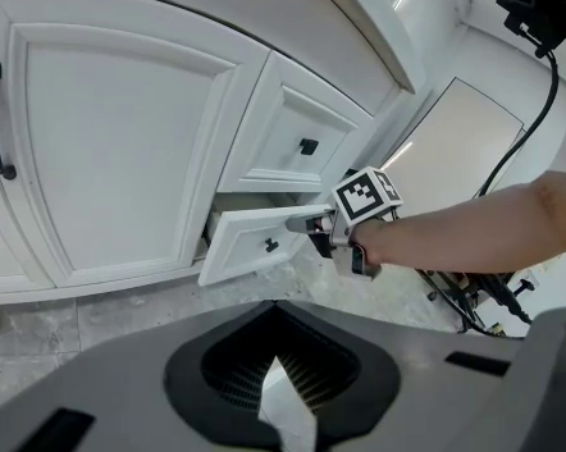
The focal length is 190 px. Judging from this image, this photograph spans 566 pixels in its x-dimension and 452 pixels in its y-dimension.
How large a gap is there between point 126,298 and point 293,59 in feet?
2.37

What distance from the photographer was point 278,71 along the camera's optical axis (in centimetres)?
19.8

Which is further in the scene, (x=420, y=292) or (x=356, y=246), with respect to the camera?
(x=420, y=292)

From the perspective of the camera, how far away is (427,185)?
174.2 cm

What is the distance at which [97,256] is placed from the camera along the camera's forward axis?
261 millimetres

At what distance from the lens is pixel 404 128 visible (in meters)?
2.25

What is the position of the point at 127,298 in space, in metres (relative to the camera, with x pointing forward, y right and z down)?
(0.480, -0.471, 0.235)

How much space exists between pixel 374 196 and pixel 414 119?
286.1cm

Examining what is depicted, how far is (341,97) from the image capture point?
0.932 ft

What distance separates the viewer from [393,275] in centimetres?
132.4

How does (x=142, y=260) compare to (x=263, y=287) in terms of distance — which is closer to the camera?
(x=142, y=260)

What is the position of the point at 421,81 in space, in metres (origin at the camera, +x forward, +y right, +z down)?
(0.305, 0.311, -0.309)

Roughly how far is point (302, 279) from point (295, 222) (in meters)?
0.60

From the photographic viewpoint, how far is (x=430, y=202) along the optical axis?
67.66 inches

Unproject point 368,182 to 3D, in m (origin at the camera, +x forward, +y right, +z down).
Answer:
(0.256, 0.120, -0.060)

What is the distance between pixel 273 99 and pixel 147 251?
349 millimetres

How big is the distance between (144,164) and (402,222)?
0.35m

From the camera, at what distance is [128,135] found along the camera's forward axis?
166 millimetres

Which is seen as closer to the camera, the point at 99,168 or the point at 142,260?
the point at 99,168

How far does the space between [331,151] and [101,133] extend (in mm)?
399

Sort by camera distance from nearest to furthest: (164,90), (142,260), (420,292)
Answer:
(164,90) → (142,260) → (420,292)

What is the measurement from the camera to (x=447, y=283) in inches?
59.25

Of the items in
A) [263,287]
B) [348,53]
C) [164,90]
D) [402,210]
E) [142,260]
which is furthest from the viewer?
[402,210]
